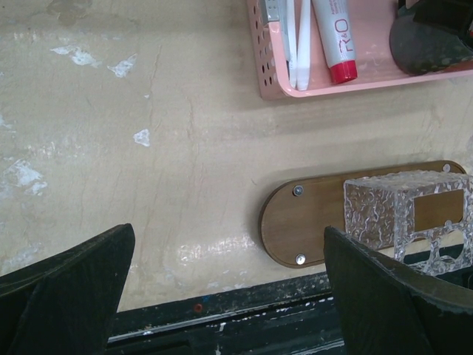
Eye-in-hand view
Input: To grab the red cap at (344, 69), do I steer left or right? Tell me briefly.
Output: From what I can see, right.
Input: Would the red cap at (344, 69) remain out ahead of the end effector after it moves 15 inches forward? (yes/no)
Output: No
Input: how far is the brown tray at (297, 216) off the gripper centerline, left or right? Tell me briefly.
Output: Probably 2.6 inches right.
